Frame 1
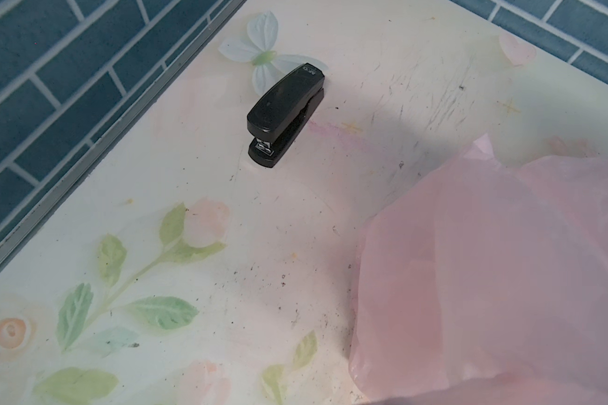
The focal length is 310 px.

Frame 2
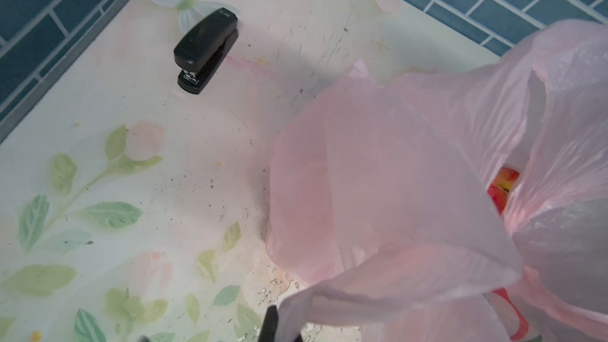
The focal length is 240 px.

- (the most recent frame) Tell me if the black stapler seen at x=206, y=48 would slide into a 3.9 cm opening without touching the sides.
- No.
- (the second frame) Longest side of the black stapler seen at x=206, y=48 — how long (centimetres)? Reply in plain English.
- It measures roughly 10.6 cm.
